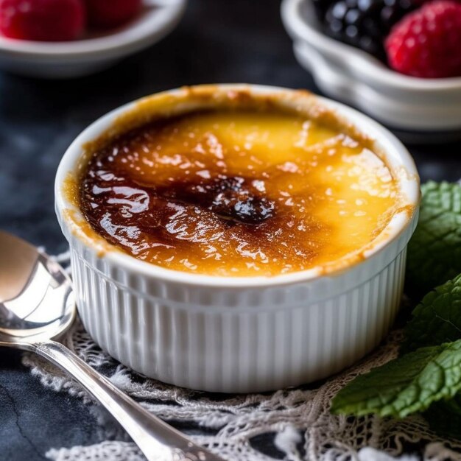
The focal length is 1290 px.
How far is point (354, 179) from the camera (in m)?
0.343
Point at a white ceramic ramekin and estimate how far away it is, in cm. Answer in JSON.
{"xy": [238, 305], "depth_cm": 30.1}
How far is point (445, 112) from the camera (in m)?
0.418
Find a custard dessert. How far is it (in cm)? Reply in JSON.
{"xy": [238, 192], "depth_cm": 33.9}
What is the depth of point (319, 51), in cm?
43.2
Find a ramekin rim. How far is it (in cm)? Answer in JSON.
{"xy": [234, 280], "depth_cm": 30.0}
